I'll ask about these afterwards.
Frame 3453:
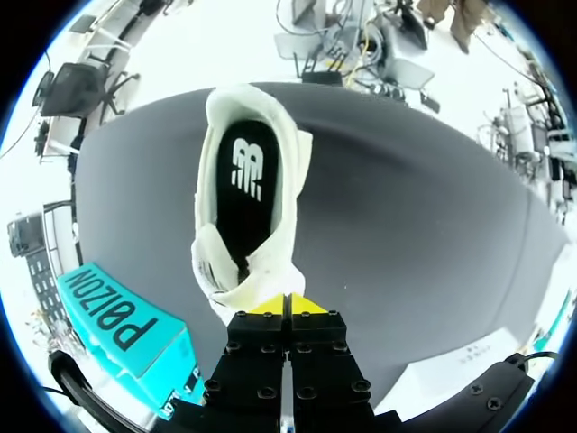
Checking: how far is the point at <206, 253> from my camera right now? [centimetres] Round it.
The camera sees the point at <206, 253> at a depth of 14 cm.
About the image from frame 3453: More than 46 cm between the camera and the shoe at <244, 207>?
no
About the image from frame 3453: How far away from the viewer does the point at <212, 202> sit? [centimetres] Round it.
The estimated depth of the point at <212, 202> from the camera is 16 cm.
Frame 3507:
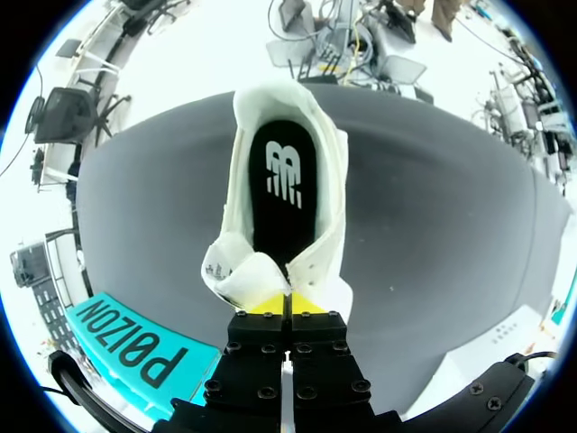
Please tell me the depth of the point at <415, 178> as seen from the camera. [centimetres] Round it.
The camera is separated from the point at <415, 178> by 19 cm.
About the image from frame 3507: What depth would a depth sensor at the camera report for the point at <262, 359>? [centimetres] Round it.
The photo places the point at <262, 359> at a depth of 6 cm.
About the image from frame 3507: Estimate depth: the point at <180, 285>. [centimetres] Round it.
The distance from the camera to the point at <180, 285> is 25 cm.
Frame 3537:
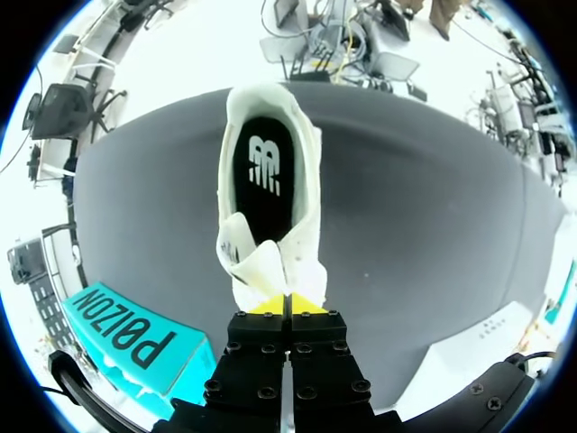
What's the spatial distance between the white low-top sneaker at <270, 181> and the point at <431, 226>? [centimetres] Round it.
Taking depth into account, the white low-top sneaker at <270, 181> and the point at <431, 226> are 22 cm apart.
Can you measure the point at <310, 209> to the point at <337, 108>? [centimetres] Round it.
The point at <337, 108> lies at a distance from the point at <310, 209> of about 15 cm.
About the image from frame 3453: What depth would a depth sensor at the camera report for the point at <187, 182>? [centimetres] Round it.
Along the camera's viewing axis, the point at <187, 182> is 23 cm out.
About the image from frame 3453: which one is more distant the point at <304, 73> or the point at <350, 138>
Between the point at <304, 73> and the point at <350, 138>, the more distant from the lens is the point at <304, 73>.
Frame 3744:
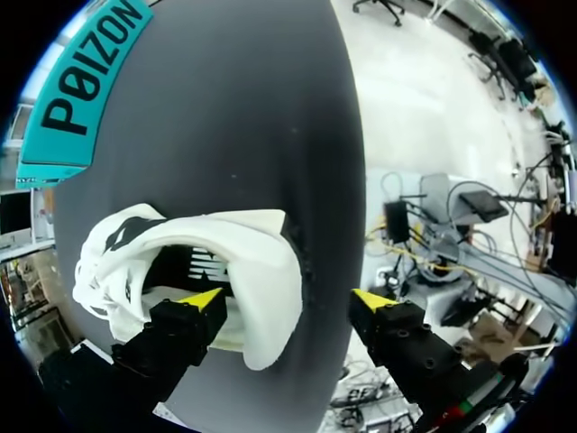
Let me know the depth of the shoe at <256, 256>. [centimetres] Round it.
Measured from the camera, the shoe at <256, 256> is 9 cm away.
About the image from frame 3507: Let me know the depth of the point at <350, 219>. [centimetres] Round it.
The photo places the point at <350, 219> at a depth of 20 cm.
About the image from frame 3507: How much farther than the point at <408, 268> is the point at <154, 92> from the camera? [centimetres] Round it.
The point at <154, 92> is farther from the camera than the point at <408, 268> by 77 cm.
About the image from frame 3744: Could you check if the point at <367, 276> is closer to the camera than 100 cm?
yes
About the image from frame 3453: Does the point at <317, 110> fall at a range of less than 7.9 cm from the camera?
no
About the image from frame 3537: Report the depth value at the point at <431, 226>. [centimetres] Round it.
The distance from the camera to the point at <431, 226> is 21 cm.
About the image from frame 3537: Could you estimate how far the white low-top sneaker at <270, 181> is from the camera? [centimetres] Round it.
The photo places the white low-top sneaker at <270, 181> at a depth of 18 cm.
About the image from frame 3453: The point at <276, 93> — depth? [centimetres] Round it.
The estimated depth of the point at <276, 93> from the camera is 20 cm.
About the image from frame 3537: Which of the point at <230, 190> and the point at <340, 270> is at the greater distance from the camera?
Comparing how far the point at <230, 190> and the point at <340, 270> are from the camera, the farther is the point at <340, 270>.
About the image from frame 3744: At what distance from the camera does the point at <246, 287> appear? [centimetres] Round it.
The photo places the point at <246, 287> at a depth of 8 cm.
